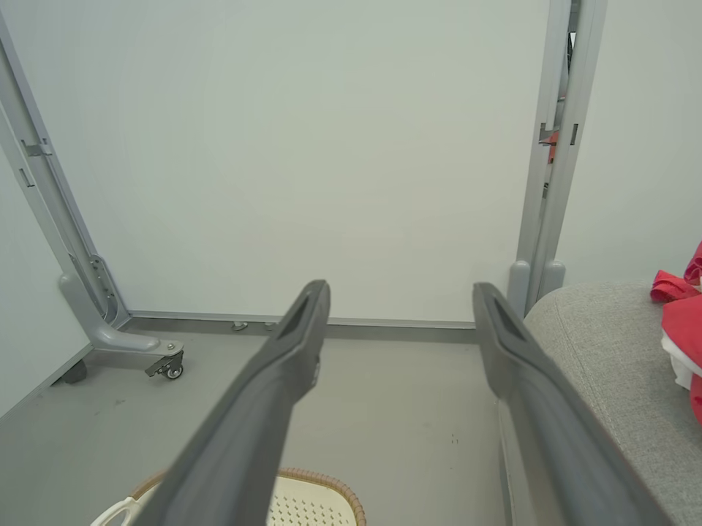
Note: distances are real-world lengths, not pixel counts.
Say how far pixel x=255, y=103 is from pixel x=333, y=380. 57.0 cm.
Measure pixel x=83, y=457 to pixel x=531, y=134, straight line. 99.6 cm.
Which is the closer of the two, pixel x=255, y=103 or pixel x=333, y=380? Pixel x=255, y=103.
